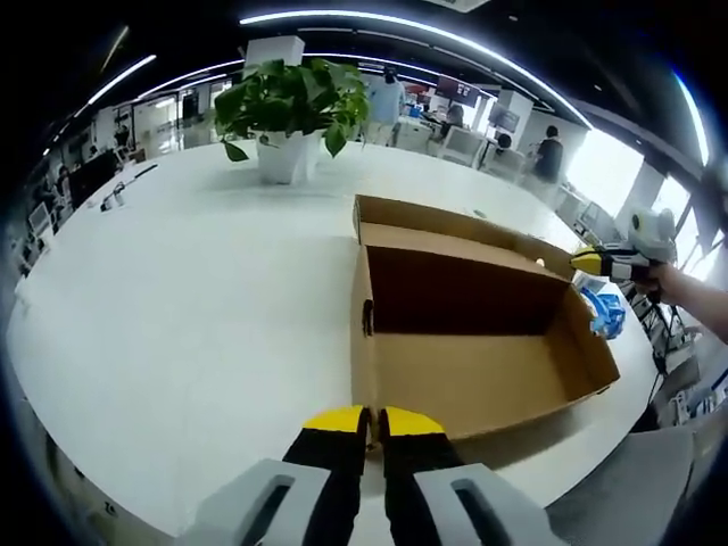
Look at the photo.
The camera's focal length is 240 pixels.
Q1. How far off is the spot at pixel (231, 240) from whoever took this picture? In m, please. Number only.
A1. 0.310

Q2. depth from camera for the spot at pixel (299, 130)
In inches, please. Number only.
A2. 14.2

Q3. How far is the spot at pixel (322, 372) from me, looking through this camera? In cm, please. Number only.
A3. 21.0

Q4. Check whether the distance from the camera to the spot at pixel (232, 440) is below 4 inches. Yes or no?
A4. no

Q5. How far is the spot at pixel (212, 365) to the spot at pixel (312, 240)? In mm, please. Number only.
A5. 224

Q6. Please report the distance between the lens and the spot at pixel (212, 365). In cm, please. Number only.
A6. 18.6

